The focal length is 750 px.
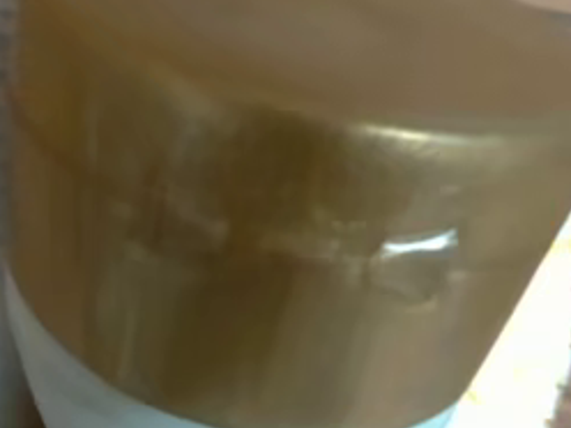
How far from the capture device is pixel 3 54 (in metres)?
0.16

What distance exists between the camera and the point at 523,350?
168 millimetres

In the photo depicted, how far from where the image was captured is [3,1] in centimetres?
16.2

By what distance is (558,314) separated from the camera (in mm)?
172
